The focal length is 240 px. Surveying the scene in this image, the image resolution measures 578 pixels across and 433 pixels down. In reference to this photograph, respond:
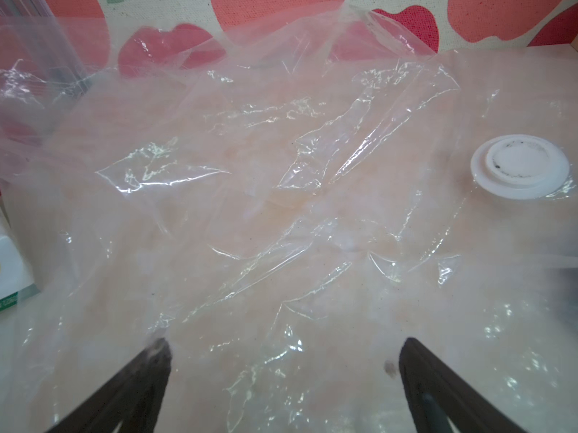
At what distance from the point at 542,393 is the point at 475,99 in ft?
0.912

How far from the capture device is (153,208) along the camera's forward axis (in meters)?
0.201

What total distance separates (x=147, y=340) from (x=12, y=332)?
0.088 metres

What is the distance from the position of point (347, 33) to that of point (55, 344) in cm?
45.5

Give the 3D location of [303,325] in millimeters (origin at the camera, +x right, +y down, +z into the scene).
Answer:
(9, 61, 147)

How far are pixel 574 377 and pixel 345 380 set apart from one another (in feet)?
0.389

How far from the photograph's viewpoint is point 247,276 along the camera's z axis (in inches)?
6.50

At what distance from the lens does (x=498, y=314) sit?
147 mm

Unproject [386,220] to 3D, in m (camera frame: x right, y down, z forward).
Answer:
(0.075, 0.003, 0.187)

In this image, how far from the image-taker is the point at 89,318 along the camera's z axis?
0.153 m

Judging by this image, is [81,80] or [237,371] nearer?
[237,371]

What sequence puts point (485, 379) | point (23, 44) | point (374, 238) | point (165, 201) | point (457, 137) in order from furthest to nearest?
point (23, 44) > point (457, 137) > point (165, 201) > point (374, 238) > point (485, 379)

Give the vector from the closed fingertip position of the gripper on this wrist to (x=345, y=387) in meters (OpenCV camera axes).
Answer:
(0.030, 0.035, 0.033)

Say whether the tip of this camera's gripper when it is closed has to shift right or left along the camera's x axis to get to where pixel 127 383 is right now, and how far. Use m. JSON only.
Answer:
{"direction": "left", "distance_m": 0.047}

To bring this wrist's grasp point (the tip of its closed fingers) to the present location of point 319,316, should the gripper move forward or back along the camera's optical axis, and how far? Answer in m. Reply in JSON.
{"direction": "forward", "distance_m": 0.054}

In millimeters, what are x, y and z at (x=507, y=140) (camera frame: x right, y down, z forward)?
(171, -56, 189)

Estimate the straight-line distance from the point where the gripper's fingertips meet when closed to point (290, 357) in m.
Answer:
0.049

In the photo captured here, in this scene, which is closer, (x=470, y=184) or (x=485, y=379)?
(x=485, y=379)

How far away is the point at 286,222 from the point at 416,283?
97mm

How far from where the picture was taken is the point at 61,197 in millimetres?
212

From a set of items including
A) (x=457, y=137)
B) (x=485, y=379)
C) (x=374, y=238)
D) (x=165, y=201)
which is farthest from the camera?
(x=457, y=137)

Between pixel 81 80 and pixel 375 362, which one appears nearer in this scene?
pixel 375 362

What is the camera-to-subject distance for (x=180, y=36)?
0.351 m

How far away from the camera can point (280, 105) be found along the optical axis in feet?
0.932

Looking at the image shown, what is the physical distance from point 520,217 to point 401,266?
0.107 metres

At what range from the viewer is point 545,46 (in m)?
0.358

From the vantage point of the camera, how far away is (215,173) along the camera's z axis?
0.222 m
